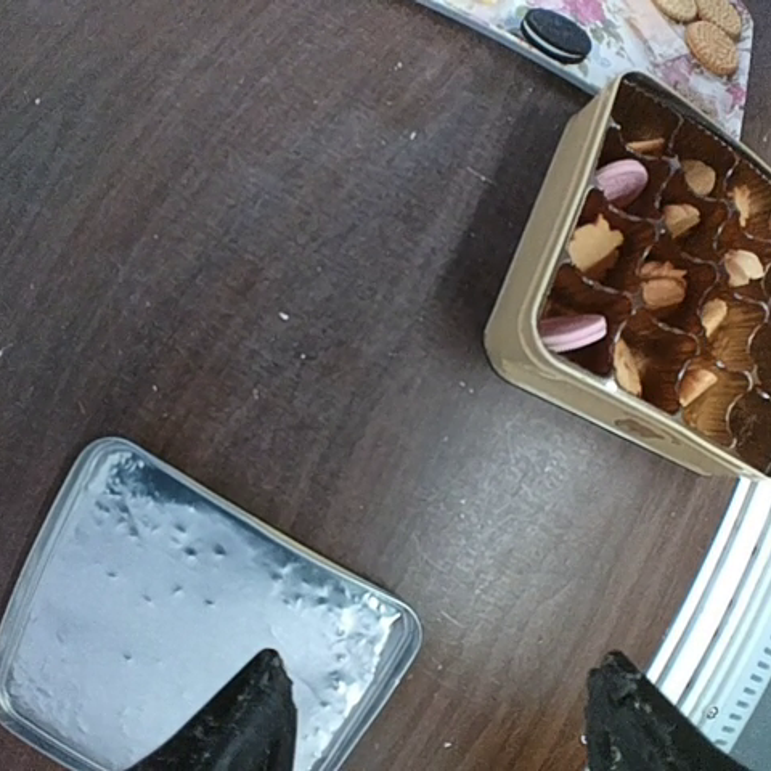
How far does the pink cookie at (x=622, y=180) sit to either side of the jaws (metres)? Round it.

Estimate: 0.09 metres to the right.

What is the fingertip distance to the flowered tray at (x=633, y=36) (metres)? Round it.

That's about 0.41 metres.

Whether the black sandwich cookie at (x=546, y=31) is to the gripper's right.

Yes

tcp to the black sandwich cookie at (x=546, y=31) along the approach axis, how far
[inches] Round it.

Around 10 inches forward.

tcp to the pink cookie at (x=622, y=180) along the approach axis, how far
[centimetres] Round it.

Roughly 22 centimetres.

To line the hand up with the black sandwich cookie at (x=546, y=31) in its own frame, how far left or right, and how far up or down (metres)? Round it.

Move the gripper 0.06 metres to the right and 0.18 metres up.

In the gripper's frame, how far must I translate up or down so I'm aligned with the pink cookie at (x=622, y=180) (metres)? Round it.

The up/down move of the end effector in its own frame that lines it up with the pink cookie at (x=622, y=180) is 0.09 metres up.

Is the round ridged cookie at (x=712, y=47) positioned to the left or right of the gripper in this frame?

right

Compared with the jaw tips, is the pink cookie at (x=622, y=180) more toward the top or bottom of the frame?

The pink cookie at (x=622, y=180) is nearer the top of the frame than the jaw tips.

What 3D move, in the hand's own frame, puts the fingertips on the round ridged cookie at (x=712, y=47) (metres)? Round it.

The TCP reaches the round ridged cookie at (x=712, y=47) after a tool-frame translation of 0.21 metres to the right, 0.20 metres up and 0.34 metres forward.

